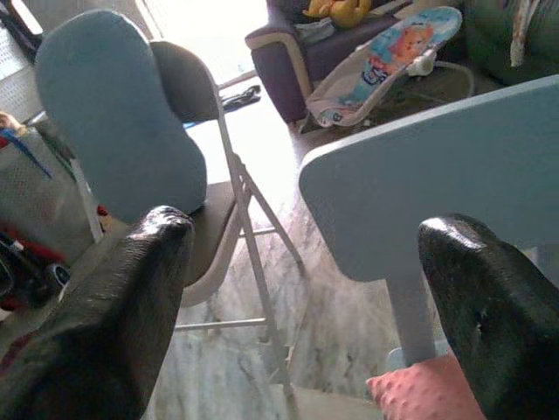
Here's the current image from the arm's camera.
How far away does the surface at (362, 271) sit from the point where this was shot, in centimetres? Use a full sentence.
The surface at (362, 271) sits 42.2 cm from the camera.
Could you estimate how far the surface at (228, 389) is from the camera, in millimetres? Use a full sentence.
The distance from the camera to the surface at (228, 389) is 855 mm.
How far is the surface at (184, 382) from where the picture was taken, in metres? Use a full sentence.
From the viewpoint of this photo, the surface at (184, 382) is 0.896 m away.
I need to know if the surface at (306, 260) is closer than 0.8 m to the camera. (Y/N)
N
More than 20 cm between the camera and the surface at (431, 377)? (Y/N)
Y
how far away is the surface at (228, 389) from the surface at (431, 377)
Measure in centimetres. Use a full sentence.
The Euclidean distance from the surface at (431, 377) to the surface at (228, 389) measures 58.5 cm.
